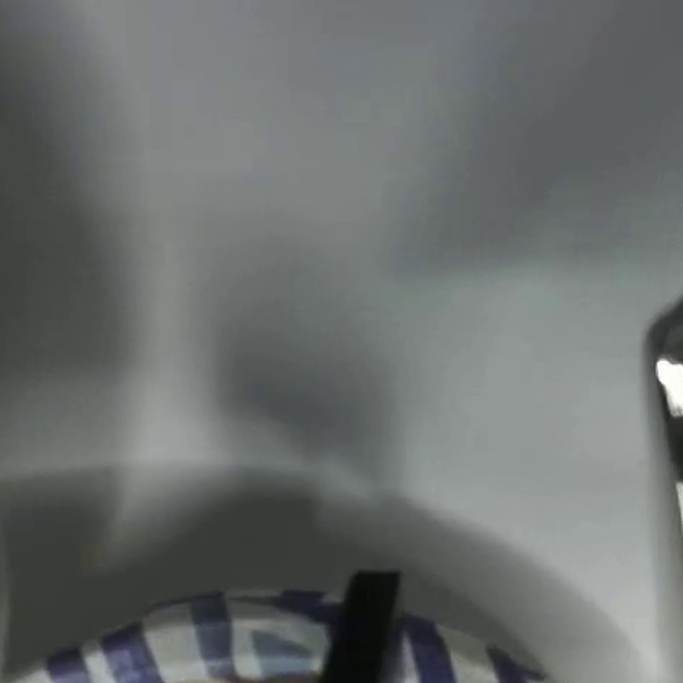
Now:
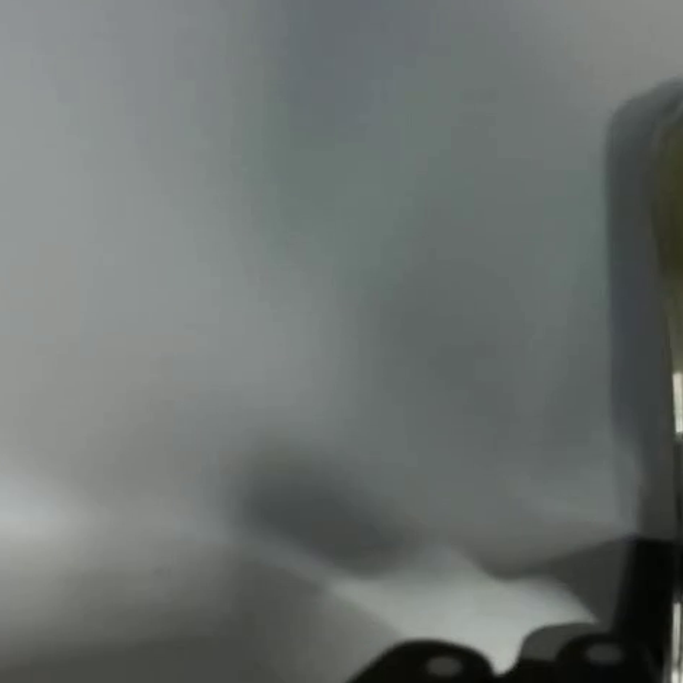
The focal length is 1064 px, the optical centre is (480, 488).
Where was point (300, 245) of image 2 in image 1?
[463, 356]
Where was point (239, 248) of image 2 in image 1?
[411, 349]
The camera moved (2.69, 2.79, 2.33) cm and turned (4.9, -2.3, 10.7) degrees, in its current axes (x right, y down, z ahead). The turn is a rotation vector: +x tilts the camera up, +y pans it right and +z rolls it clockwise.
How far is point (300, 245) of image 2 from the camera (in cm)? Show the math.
In image 1: (463, 356)
Lens distortion: small
With the camera's turn undone = (463, 356) rotated by (-4.9, 2.3, -10.7) degrees = (490, 449)
Shift in y = 449 - 245 = 204 px
Pixels from centre = 449 - 488 = -39 px
Depth = (focal length · move down - pixels from centre · move ahead) / shift = (1064 · 2.79 - (-39) · 2.33) / 204 = (2968.56 - (-90.87)) / 204 = 3059.43 / 204 = 15.0 cm
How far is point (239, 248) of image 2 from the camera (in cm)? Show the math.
In image 1: (411, 349)
Lens distortion: small
With the camera's turn undone = (411, 349) rotated by (-4.9, 2.3, -10.7) degrees = (438, 452)
Shift in y = 452 - 248 = 204 px
Pixels from centre = 452 - 488 = -36 px
Depth = (focal length · move down - pixels from centre · move ahead) / shift = (1064 · 2.79 - (-36) · 2.33) / 204 = (2968.56 - (-83.88)) / 204 = 3052.44 / 204 = 15.0 cm
